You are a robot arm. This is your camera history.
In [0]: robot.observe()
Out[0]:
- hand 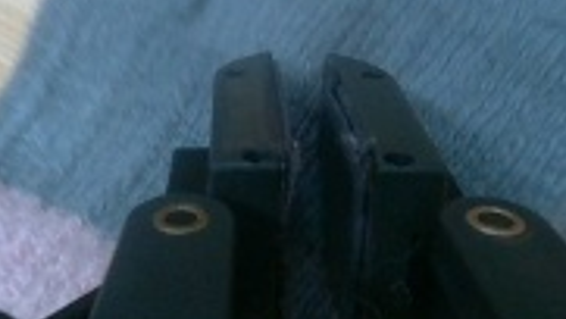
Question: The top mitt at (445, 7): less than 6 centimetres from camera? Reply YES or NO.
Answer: NO

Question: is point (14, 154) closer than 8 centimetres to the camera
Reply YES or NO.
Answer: NO

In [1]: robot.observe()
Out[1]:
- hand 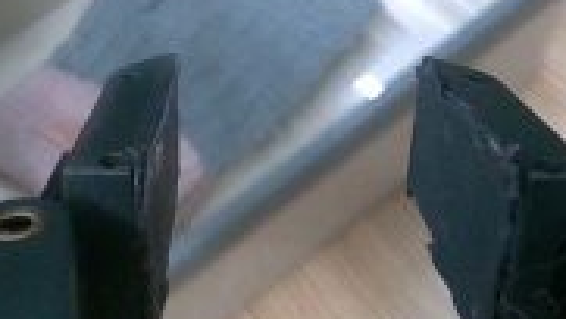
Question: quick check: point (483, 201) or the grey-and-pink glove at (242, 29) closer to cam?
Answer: point (483, 201)

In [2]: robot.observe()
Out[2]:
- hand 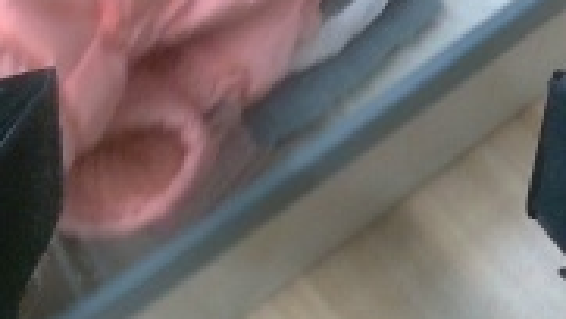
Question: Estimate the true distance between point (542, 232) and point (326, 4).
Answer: about 11.1 centimetres

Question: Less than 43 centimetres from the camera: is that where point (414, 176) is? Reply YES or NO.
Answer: YES

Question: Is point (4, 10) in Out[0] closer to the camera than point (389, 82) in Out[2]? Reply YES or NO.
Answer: YES

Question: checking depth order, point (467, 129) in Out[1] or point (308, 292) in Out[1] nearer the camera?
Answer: point (467, 129) in Out[1]

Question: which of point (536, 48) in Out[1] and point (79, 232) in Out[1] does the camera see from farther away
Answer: point (536, 48) in Out[1]

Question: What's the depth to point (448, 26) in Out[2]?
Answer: about 29.0 centimetres

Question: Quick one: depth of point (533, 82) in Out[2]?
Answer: about 24.6 centimetres

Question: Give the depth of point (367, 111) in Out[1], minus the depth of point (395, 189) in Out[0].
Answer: 10.3 centimetres

